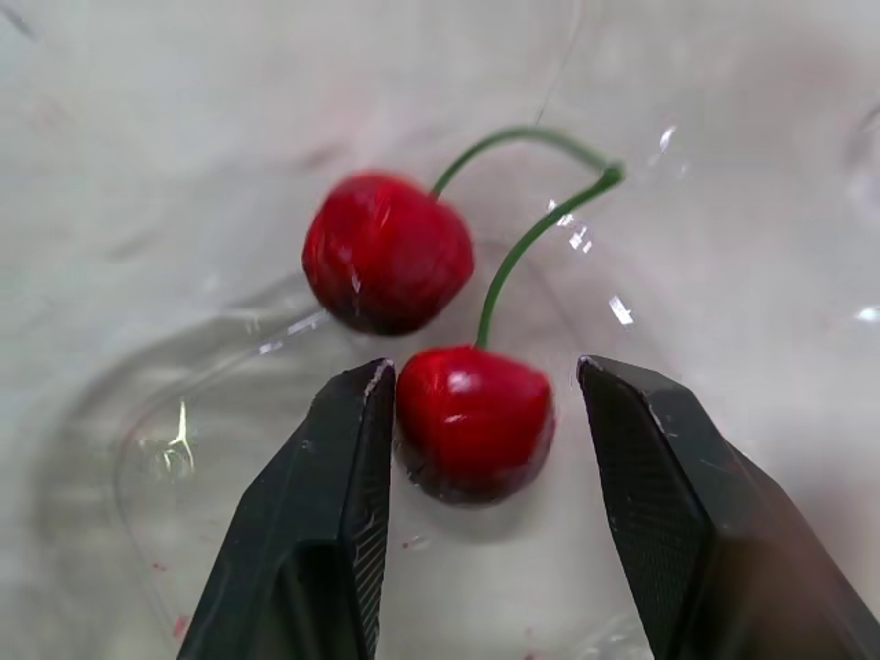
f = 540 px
With the gripper opened to 0.01 m, will the cherry near (389,250) fit between the fingers?
no
How far away does the cherry near (389,250) sit from the point where this was shot (metres)? A rough figure will do.
0.09
